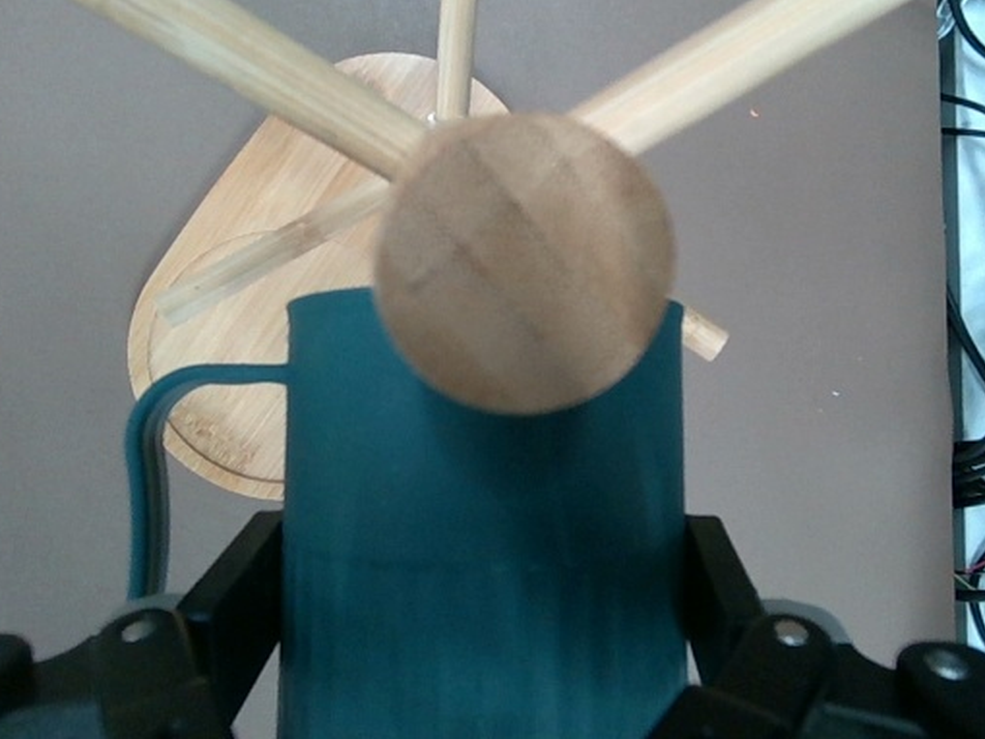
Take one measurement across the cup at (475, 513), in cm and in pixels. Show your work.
True span: about 6.9 cm
Edge pixels: (285, 513), (684, 513)
Span in pixels = 684 - 285 = 399 px
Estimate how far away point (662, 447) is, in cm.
12.8
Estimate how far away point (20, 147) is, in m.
0.313
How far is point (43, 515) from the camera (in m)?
0.347
